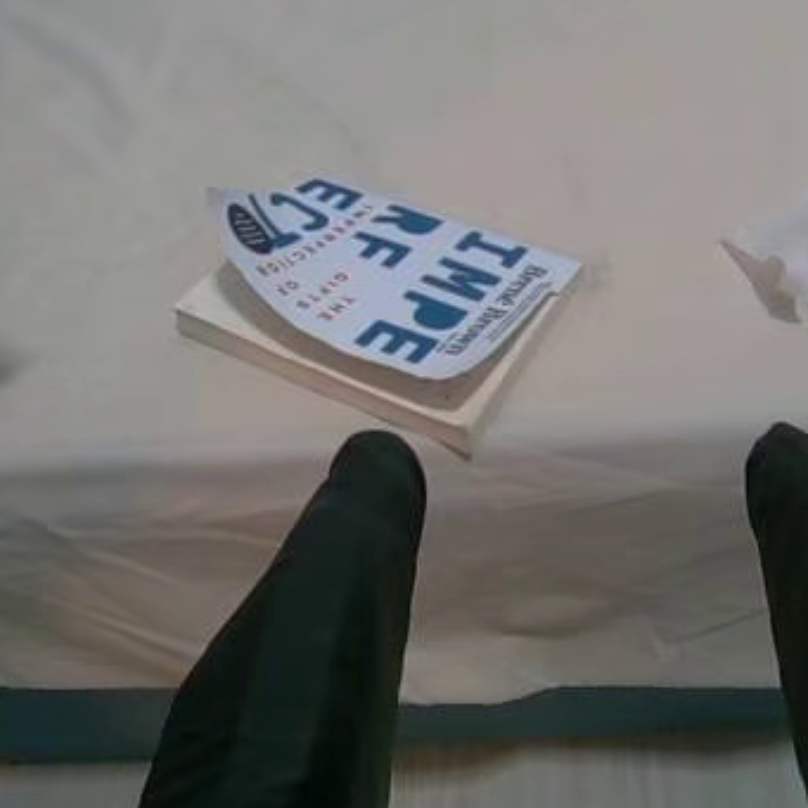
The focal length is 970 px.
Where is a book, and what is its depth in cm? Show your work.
Pixel: (399, 309)
Opposite edges: (219, 231), (524, 360)
Size in the image = sqrt((524 - 219)^2 + (360 - 231)^2) = 331 px
Physical size ≈ 18.5 cm
Distance from the camera = focal length * physical size / size in the image = 970 * 18.5 / 331 = 54.2 cm
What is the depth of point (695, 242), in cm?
59.3
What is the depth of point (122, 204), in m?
0.648
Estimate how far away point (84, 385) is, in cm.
54.8
